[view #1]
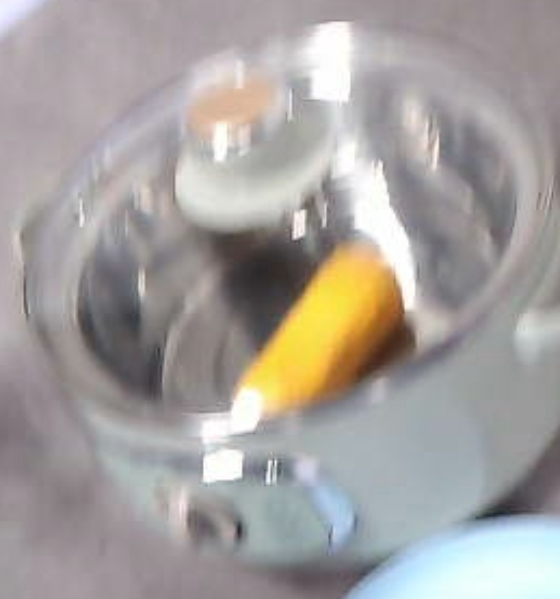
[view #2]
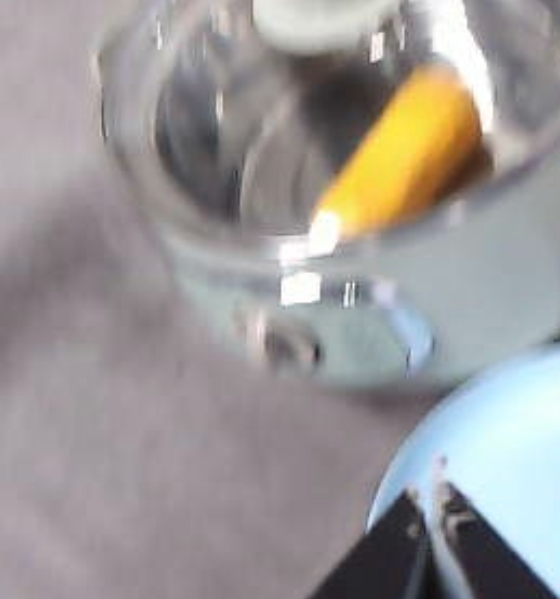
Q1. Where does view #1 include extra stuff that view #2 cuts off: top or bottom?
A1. top

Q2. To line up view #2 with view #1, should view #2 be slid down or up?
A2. down

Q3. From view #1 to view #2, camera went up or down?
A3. down

